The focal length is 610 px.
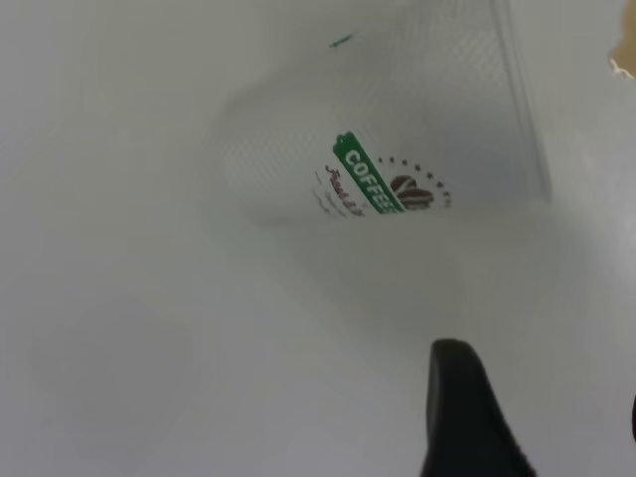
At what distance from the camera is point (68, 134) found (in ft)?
1.104

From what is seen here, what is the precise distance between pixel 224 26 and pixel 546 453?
10.50 inches

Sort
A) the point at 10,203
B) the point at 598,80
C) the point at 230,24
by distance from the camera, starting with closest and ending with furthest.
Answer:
1. the point at 598,80
2. the point at 230,24
3. the point at 10,203

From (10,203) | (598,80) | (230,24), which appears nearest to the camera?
(598,80)

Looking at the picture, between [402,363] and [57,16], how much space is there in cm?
26.0

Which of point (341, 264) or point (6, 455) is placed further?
point (6, 455)

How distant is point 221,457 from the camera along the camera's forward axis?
34.4 centimetres

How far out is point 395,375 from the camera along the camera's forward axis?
314mm

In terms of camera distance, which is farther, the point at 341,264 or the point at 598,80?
the point at 341,264

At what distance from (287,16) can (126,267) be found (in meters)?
0.160

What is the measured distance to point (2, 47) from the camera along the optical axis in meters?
0.338

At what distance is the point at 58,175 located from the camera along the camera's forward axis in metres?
0.341

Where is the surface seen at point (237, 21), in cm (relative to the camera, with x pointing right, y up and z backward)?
(-4.4, 11.3, -30.8)

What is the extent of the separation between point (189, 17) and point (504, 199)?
182mm

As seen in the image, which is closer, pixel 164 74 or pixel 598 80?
pixel 598 80

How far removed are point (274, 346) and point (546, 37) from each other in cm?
20.1

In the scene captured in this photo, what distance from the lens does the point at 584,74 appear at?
0.276 meters

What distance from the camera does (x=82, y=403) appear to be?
360 millimetres

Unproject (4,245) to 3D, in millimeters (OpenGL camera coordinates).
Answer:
(-184, 0, -354)

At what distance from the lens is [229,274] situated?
32.7 cm

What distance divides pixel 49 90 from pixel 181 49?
81 millimetres

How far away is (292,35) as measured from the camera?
303mm

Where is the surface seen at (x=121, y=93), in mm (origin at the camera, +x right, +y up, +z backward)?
(-108, 81, -327)
